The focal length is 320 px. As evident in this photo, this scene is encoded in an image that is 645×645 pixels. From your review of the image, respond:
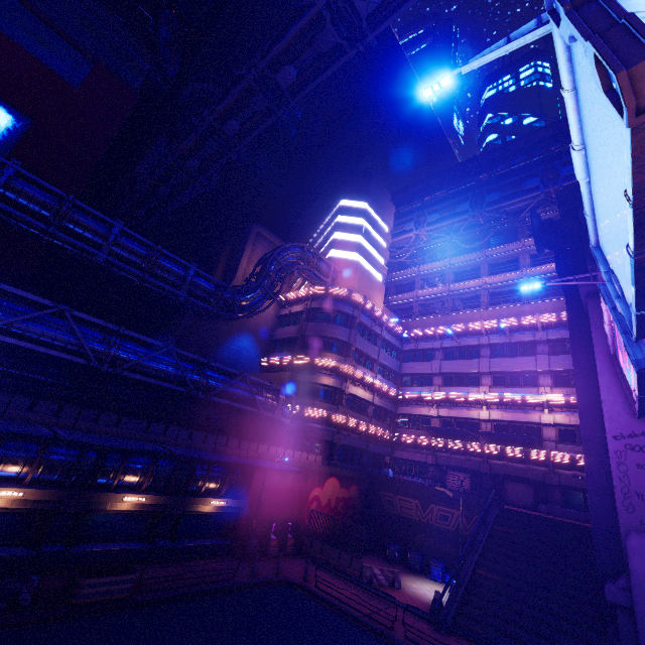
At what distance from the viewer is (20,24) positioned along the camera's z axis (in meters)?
25.4

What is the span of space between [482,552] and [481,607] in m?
3.70

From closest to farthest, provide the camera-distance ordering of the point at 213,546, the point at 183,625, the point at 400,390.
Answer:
the point at 183,625 → the point at 213,546 → the point at 400,390

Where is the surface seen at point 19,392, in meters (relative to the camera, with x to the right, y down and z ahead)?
(-13.18, 3.05, 14.04)

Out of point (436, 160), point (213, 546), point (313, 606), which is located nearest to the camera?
point (313, 606)

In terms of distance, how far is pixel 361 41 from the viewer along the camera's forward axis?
14367mm

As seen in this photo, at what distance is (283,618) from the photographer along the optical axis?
14.3m

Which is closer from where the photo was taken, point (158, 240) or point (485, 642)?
point (485, 642)

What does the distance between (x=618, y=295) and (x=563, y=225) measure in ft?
58.5

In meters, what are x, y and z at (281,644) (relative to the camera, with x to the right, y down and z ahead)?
(-1.56, 12.33, 12.35)

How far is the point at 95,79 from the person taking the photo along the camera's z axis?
28672 mm

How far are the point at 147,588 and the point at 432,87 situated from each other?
2132cm

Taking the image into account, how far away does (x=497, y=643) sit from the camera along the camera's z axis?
14953 mm

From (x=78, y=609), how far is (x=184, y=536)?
7527mm

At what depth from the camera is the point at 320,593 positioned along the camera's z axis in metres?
17.2

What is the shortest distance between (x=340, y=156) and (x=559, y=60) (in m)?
66.1

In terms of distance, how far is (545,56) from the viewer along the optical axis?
79438 millimetres

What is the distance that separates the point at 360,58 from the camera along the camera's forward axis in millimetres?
56812

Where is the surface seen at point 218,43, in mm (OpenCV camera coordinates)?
(-15444, -41259, 47750)

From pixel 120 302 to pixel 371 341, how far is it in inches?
1142

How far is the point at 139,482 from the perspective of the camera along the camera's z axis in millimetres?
17250

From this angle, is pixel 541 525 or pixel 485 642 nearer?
pixel 485 642

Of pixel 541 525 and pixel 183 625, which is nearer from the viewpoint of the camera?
pixel 183 625
